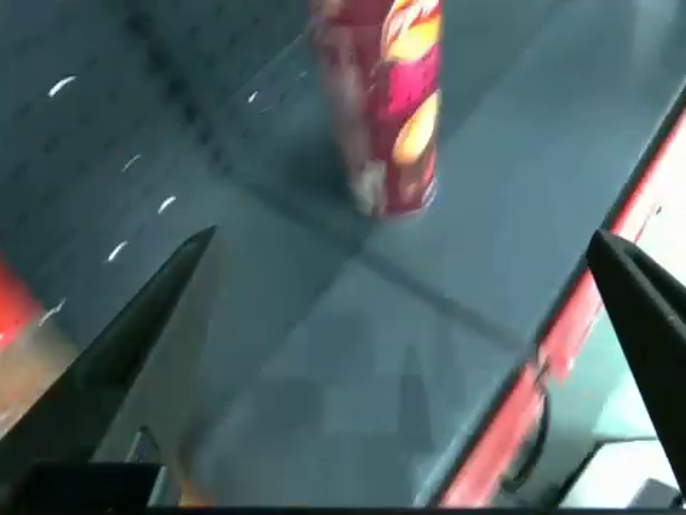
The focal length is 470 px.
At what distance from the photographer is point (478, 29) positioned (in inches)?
17.81

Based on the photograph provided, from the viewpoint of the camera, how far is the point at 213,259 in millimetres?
119

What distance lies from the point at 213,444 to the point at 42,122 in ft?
0.712

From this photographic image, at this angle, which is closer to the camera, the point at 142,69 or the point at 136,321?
the point at 136,321

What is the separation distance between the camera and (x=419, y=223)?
1.161ft

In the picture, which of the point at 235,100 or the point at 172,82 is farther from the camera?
the point at 235,100

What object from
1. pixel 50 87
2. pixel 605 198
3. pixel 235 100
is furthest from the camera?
pixel 235 100

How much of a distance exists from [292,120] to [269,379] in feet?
0.759

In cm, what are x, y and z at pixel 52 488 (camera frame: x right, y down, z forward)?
(-3.9, 3.1, 6.5)

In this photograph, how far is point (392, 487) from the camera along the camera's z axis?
0.269m

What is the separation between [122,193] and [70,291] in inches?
3.13

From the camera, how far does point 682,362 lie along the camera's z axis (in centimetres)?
8.6

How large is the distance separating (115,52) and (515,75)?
31.6 cm

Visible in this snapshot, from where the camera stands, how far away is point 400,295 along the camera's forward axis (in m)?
0.328

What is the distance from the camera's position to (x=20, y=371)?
215 mm

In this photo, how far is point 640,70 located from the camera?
0.391 metres

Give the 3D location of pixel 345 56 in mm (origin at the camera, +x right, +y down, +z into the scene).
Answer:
(1, -100, 237)

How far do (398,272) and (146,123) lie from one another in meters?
0.205

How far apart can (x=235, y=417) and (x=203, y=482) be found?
0.041 m

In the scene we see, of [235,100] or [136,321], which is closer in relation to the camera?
[136,321]

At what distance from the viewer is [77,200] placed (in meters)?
0.328

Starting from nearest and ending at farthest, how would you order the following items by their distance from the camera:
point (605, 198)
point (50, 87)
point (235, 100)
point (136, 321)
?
point (136, 321) → point (50, 87) → point (605, 198) → point (235, 100)

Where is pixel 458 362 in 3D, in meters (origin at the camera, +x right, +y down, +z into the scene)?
(0.074, 0.068, 0.297)
